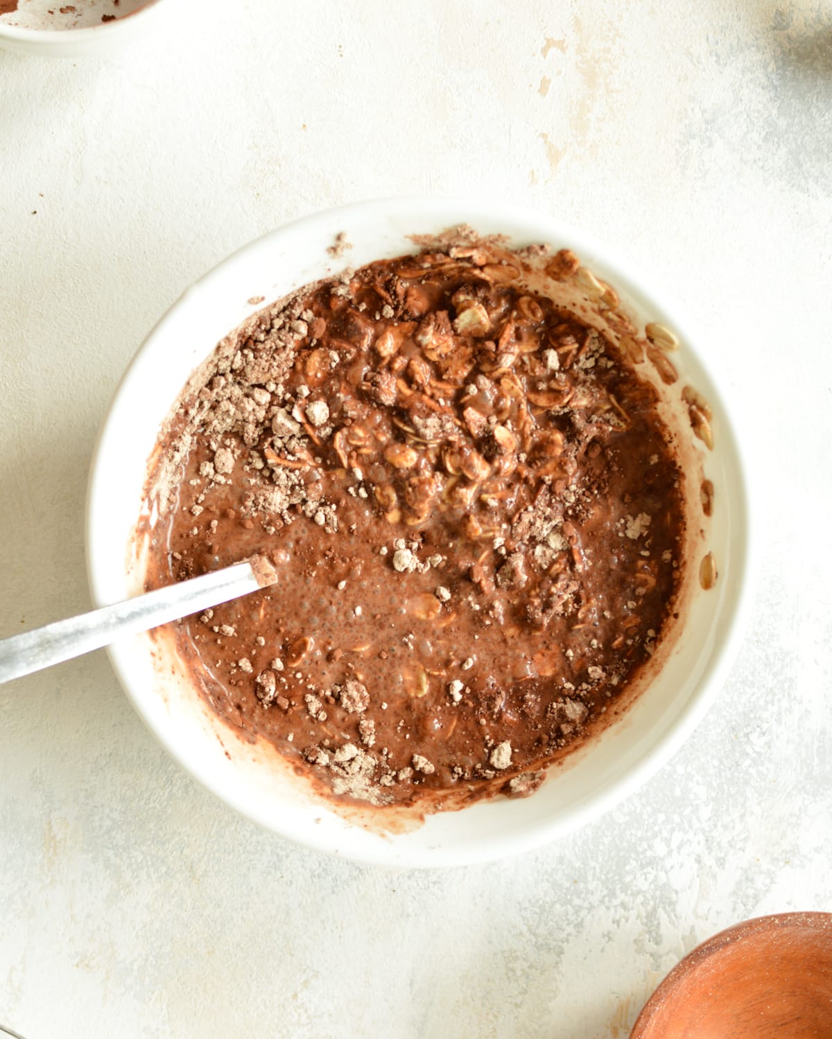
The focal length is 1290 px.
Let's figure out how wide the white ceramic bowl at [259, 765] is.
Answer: Approximately 16.0 cm.
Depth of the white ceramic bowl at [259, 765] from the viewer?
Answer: About 33.1 cm from the camera.
